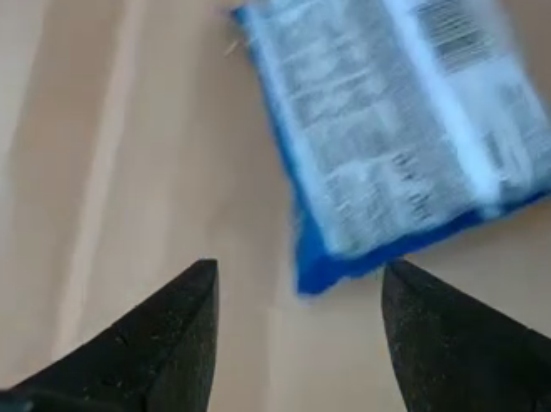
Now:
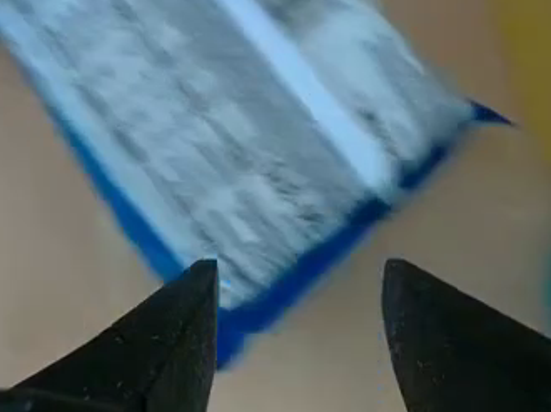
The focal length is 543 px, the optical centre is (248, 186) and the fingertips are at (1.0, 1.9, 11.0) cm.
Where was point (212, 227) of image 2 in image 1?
[342, 187]
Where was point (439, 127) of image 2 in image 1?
[548, 171]
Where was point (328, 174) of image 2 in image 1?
[444, 175]
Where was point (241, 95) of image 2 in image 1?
[396, 101]
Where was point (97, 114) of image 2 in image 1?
[290, 92]
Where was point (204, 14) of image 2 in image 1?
[386, 42]
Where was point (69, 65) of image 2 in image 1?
[281, 57]
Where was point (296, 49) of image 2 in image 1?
[447, 79]
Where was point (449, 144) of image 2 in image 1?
out of view
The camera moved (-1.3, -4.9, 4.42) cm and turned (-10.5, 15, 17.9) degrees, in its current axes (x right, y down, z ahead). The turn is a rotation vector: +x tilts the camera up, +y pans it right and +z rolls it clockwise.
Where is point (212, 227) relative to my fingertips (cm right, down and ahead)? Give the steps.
Same point in image 1: (342, 187)
Lens distortion: small
With the camera's turn undone = (342, 187) rotated by (10.5, -15, -17.9) degrees = (181, 81)
Parallax in y = 81 - 227 = -146 px
Pixels from centre = 81 - 186 = -105 px
Depth = (focal length · move down - pixels from centre · move ahead) / parallax = (543 · (-4.9) - (-105) · 4.42) / (-146) = (-2660.7 - (-464.1)) / (-146) = -2196.6 / (-146) = 15.0 cm
Right of the camera = (x - centre x) · depth / focal length = (212 - 248) · 15.0 / 543 = -1.0 cm
Down from the camera = (y - centre y) · depth / focal length = (227 - 186) · 15.0 / 543 = 1.1 cm
Offset = (right, down, depth) - fingertips = (-1.0, 1.1, 15.0) - (1.0, 1.9, 11.0) = (-2.0, -0.8, 4.0) cm
Between the fingers? no
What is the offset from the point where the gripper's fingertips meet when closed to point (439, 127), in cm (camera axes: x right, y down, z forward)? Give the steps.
Same point in image 1: (548, 171)
Lens distortion: small
With the camera's turn undone = (548, 171) rotated by (10.5, -15, -17.9) degrees = (359, 12)
Parallax in y = 12 - 127 = -115 px
Pixels from centre = 12 - 186 = -174 px
Depth = (focal length · move down - pixels from centre · move ahead) / parallax = (543 · (-4.9) - (-174) · 4.42) / (-115) = (-2660.7 - (-769.08)) / (-115) = -1891.62 / (-115) = 16.4 cm
Right of the camera = (x - centre x) · depth / focal length = (439 - 248) · 16.4 / 543 = 5.8 cm
Down from the camera = (y - centre y) · depth / focal length = (127 - 186) · 16.4 / 543 = -1.8 cm
Offset = (right, down, depth) - fingertips = (5.8, -1.8, 16.4) - (1.0, 1.9, 11.0) = (4.8, -3.7, 5.4) cm
Between the fingers? no
